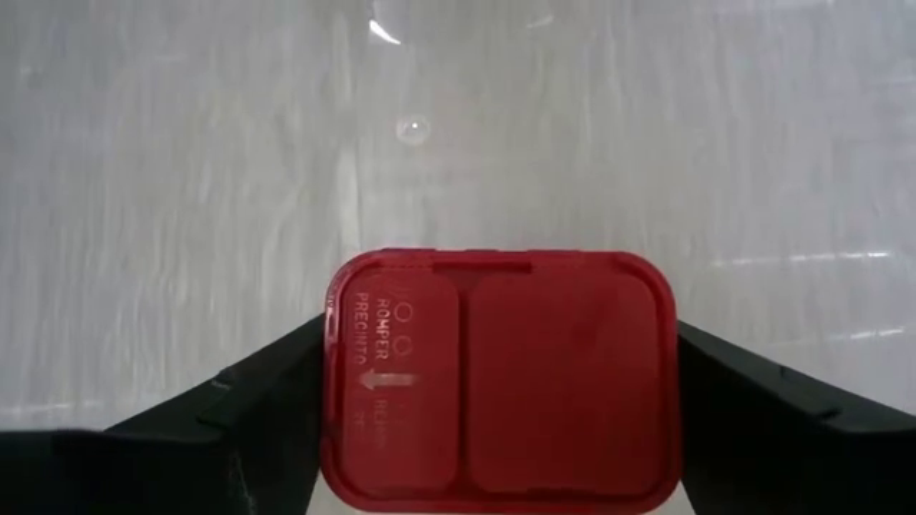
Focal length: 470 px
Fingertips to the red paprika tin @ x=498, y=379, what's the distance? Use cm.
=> 2.7
